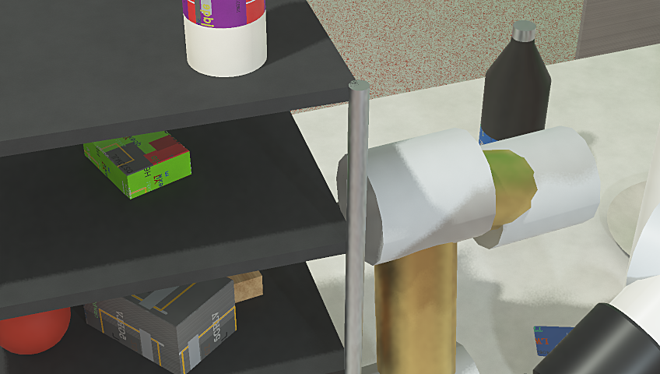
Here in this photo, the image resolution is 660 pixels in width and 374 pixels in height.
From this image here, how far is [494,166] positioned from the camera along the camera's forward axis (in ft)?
3.398

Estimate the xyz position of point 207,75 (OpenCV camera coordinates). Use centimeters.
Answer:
(-9.0, -8.1, 82.1)

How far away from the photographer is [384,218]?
0.941 meters

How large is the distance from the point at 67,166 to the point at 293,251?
23.0 cm

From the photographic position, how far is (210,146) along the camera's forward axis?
3.291 feet

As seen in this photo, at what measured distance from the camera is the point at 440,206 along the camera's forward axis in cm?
95.8

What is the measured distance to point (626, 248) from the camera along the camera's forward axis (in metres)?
1.559

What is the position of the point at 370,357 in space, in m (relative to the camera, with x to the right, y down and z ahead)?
(0.051, 0.214, 1.413)

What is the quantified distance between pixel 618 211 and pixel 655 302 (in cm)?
86.7

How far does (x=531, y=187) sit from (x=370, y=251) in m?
0.182

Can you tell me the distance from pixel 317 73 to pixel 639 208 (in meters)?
0.949

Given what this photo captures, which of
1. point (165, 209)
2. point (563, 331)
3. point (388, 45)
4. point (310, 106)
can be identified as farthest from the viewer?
point (388, 45)

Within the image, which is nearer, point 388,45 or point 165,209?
point 165,209

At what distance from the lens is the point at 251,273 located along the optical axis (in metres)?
1.048

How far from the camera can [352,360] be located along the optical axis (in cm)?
96.7

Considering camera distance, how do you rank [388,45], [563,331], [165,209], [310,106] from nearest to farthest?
[310,106] < [165,209] < [563,331] < [388,45]

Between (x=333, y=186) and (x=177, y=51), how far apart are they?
0.865 meters

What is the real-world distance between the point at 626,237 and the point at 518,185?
59.4cm

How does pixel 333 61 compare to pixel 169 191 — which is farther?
pixel 169 191

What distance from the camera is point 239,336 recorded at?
1014 millimetres

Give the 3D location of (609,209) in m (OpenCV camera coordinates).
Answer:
(0.405, 0.033, 1.628)

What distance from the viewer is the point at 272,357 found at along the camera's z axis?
99.3cm
